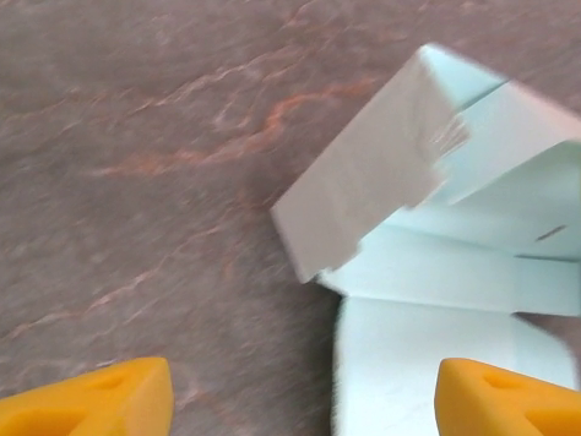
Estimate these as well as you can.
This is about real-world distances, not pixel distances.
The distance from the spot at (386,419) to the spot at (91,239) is 16.7 centimetres.
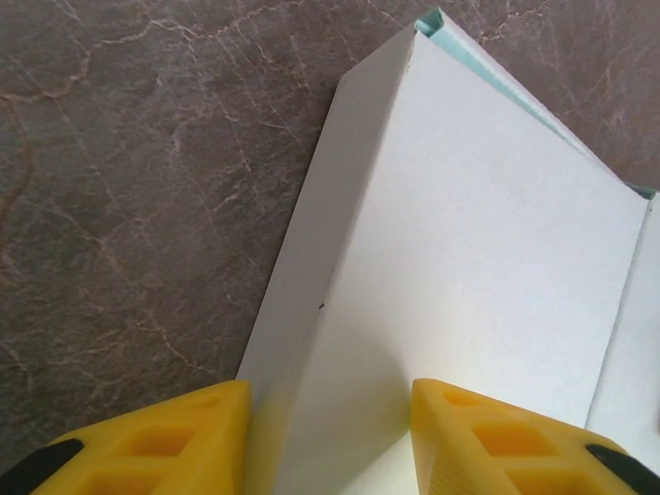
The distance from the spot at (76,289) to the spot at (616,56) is 32.8 centimetres.
